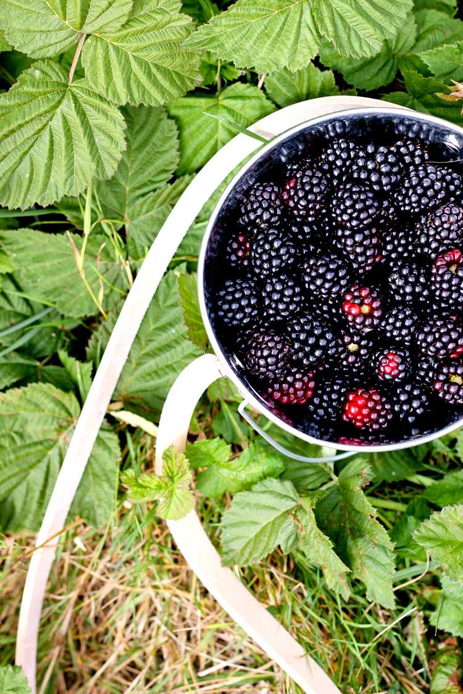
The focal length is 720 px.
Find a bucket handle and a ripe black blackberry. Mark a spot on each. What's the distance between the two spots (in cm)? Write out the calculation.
Bucket handle: at (281, 447), depth ≈ 32.9 cm
Ripe black blackberry: at (305, 192), depth ≈ 31.0 cm
Offset in the image plane ≈ 11.3 cm
Depth offset = 32.9 − 31.0 = 1.9 cm
Distance = √(offset in the image plane² + depth offset²) = √(11.3² + 1.9²) = 11.5 cm
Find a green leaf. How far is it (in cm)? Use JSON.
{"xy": [358, 532], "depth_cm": 33.9}
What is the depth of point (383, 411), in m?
0.308
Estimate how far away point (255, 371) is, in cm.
31.5
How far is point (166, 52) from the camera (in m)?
0.320
